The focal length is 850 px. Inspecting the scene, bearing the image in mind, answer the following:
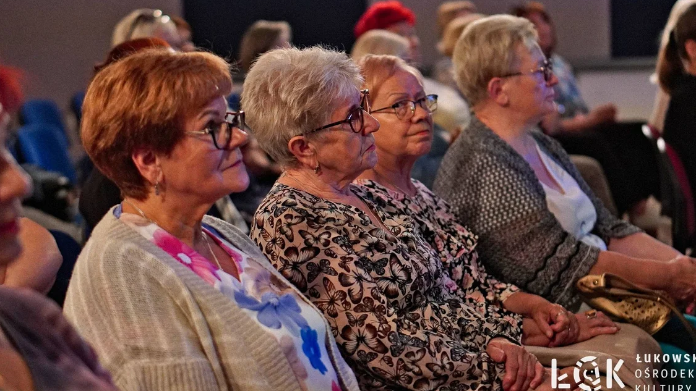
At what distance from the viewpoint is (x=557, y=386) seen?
187 centimetres

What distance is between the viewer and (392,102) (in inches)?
92.2

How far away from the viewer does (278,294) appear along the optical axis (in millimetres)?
1653

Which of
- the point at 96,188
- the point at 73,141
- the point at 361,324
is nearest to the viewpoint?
the point at 361,324

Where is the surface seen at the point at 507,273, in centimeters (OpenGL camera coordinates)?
(47, -23, -247)

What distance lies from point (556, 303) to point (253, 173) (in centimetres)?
189

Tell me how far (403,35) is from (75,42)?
4.20 meters

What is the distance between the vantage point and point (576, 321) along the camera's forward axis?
2.17m

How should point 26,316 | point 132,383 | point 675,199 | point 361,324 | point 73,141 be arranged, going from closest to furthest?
point 26,316 → point 132,383 → point 361,324 → point 675,199 → point 73,141

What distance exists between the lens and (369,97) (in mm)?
2355

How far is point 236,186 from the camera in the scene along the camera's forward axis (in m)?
1.61

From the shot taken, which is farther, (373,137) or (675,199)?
(675,199)

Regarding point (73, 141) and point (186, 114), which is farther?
point (73, 141)

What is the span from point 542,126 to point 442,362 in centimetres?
297

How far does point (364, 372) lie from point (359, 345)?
0.08 metres

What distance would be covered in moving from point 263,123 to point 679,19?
2155 mm

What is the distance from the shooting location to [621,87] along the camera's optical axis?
770cm

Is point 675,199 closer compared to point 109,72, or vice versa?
point 109,72

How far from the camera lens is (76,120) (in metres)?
7.37

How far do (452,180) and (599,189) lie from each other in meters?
0.92

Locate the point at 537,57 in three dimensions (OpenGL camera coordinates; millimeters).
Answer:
(606, 443, -2717)

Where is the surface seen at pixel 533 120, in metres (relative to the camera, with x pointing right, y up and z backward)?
(0.59, 0.24, -2.71)

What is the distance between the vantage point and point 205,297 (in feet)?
4.72
